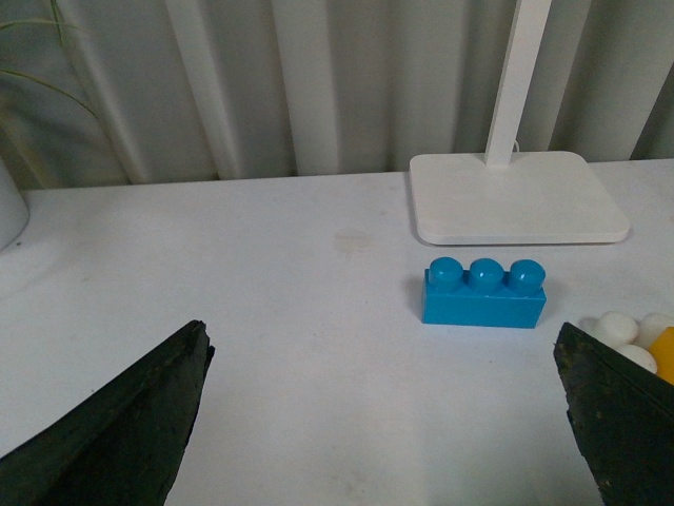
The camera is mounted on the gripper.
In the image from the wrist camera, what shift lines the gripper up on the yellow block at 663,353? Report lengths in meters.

right: 0.229 metres, down: 0.145 metres

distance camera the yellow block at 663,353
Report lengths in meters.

~0.304 metres

